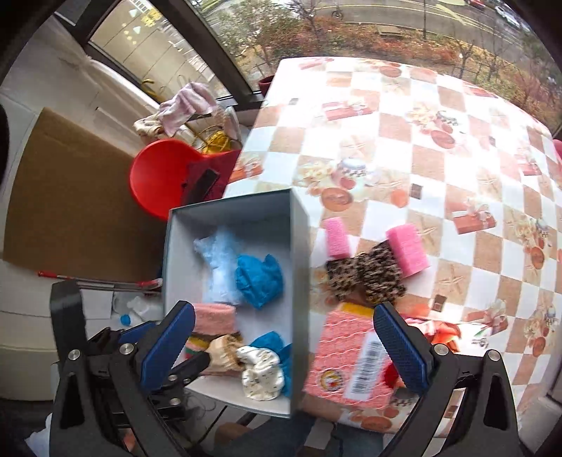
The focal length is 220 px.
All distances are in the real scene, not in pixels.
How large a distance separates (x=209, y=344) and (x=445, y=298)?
36.9 centimetres

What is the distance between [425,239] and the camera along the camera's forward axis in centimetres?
27.7

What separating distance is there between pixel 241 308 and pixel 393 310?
0.953 feet

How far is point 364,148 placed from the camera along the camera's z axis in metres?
0.336

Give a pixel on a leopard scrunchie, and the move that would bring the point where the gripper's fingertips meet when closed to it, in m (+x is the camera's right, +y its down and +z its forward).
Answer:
(369,277), offset (0.110, 0.011, 0.132)

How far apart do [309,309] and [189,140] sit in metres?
1.190

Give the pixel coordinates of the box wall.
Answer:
[299, 225]

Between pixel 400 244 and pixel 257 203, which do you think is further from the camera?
pixel 257 203

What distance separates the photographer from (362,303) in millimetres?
284

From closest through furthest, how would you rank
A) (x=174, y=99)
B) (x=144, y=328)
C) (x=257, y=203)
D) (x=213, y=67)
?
(x=144, y=328) < (x=257, y=203) < (x=174, y=99) < (x=213, y=67)

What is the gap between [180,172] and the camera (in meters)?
0.752

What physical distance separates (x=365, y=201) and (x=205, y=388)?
0.383 metres

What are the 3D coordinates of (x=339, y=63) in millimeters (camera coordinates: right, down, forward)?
(136, -424, 379)

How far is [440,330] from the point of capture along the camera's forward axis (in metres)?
0.193

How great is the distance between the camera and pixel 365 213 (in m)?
0.317

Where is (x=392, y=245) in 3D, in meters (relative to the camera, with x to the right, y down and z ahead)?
(0.150, 0.007, 0.273)

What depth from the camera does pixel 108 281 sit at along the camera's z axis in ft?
2.300

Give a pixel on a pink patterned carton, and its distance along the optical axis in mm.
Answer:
(351, 358), 149 mm

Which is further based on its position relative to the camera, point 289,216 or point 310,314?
point 289,216

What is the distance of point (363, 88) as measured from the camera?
35.4 centimetres
